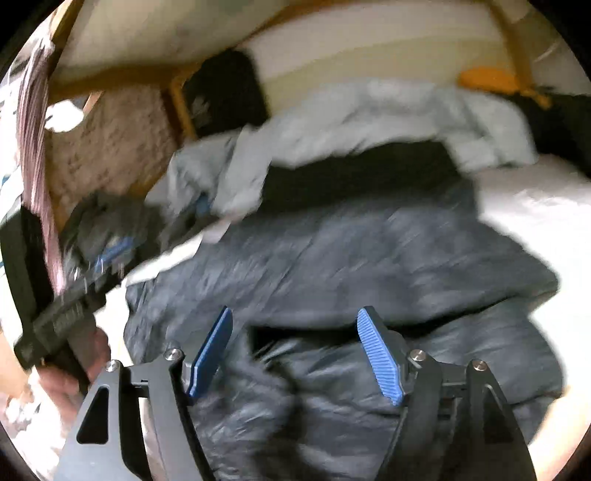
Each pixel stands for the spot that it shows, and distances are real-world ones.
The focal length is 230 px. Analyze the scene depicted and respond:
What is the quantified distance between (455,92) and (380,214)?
0.69m

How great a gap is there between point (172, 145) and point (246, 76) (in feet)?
1.92

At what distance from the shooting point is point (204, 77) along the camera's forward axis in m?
0.94

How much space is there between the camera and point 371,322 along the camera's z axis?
98 millimetres

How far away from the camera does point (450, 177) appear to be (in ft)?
1.28

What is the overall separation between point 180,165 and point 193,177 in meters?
0.07

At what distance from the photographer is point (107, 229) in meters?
0.51

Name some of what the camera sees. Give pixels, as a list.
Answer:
- jacket (332,266)

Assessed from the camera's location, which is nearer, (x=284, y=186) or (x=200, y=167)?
(x=284, y=186)

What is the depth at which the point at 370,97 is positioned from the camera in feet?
1.93

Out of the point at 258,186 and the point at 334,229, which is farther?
the point at 258,186

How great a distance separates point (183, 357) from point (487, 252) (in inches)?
10.71

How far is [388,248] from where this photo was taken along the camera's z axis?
0.860 ft

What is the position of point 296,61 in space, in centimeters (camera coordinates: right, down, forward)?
(0.4, -95.5, 86.4)

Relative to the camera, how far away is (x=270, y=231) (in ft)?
1.41

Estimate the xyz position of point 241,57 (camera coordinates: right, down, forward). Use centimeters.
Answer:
(-28.4, -100.3, 84.9)

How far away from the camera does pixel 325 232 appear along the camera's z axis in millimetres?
358

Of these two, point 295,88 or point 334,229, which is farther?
point 295,88
